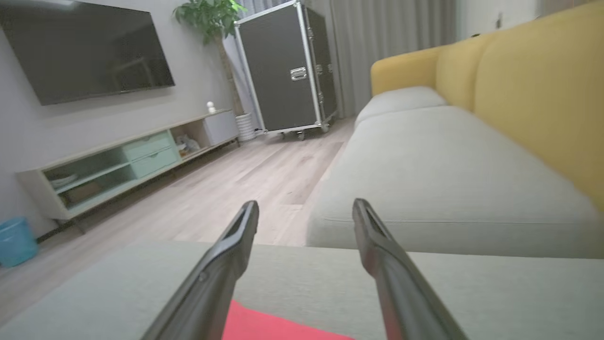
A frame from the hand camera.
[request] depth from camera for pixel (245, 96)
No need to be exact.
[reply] Roughly 3.6 meters
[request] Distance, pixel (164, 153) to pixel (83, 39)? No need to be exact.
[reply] Roughly 1.0 meters
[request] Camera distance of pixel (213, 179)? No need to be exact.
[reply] Roughly 2.1 meters
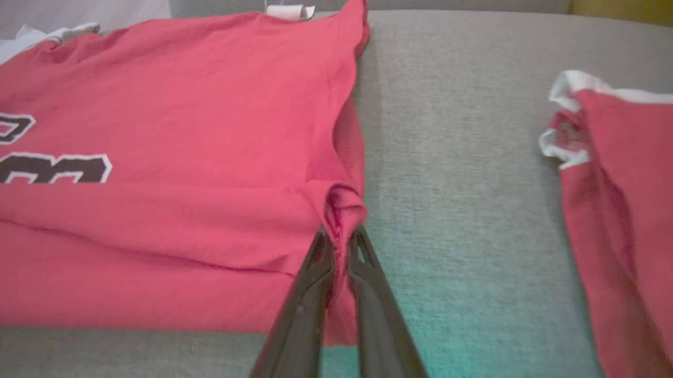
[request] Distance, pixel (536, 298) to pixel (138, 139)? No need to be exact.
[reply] Roughly 0.2 meters
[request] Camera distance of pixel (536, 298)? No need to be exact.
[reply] Roughly 0.1 meters
